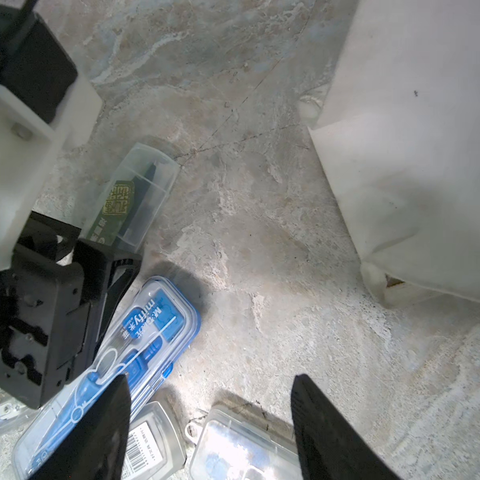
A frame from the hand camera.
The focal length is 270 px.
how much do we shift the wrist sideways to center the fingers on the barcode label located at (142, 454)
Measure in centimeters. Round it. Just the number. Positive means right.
-4
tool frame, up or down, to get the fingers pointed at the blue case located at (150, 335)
down
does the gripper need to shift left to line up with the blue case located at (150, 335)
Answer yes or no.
yes
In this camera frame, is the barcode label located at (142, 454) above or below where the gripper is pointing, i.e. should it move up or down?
down
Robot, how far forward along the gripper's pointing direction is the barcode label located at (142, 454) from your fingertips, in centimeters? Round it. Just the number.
4
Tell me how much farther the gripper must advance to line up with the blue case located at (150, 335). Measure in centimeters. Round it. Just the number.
7
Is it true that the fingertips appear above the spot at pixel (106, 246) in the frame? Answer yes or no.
no
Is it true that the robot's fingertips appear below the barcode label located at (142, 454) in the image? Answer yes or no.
no
